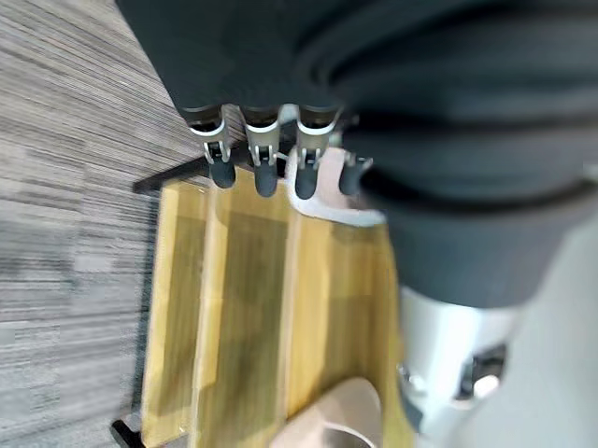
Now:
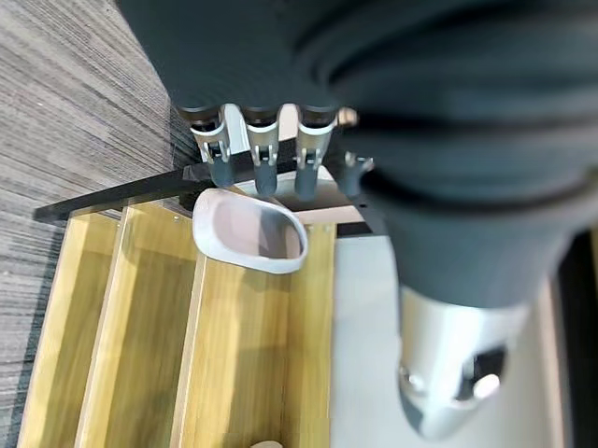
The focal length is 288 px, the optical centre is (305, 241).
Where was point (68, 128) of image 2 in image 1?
[149, 103]
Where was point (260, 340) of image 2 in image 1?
[348, 289]
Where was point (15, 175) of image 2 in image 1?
[113, 153]
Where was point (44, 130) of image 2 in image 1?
[129, 107]
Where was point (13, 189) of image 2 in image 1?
[113, 166]
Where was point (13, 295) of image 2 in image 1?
[126, 257]
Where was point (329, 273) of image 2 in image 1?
hidden
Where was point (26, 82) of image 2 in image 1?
[110, 63]
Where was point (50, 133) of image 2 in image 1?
[135, 110]
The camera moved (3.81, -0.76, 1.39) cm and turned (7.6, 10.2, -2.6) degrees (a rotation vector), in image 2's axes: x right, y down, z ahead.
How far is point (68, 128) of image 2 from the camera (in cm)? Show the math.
In image 1: (149, 103)
Lens distortion: small
Corrected for the turn = (149, 103) rotated by (-7.6, -10.2, 2.6) degrees = (93, 126)
Disparity in x = 93 − 68 = 25 px
Pixels from centre = 93 − 305 = -212 px
Depth = (focal length × move right − pixels from centre × move ahead) / disparity = (288 × 3.81 − (-212) × 1.39) / 25 = (1097.28 − (-294.68)) / 25 = 1391.96 / 25 = 55.7 cm
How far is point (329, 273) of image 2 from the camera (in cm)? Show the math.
In image 1: hidden, so can't triangulate
Depth ≈ 47.2 cm
